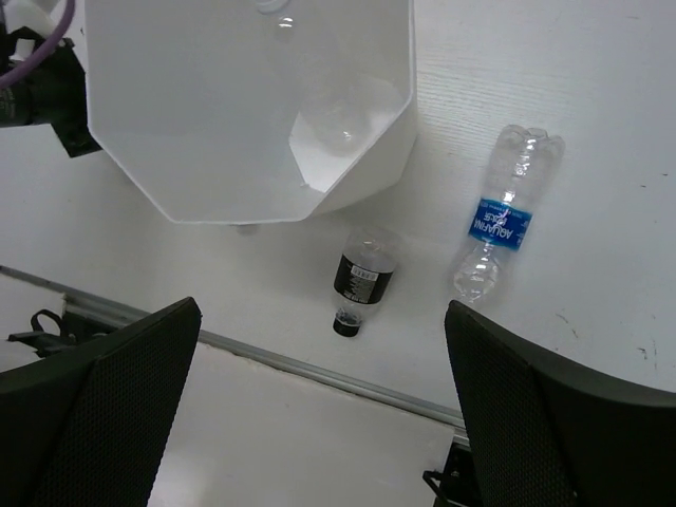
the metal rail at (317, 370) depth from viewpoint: 54.8 centimeters.
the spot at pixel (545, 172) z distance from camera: 45.1 centimeters.
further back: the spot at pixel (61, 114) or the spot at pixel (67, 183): The spot at pixel (67, 183).
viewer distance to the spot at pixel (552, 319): 46.3 centimeters.
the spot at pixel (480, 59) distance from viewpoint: 45.9 centimeters.
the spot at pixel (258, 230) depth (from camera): 55.3 centimeters.
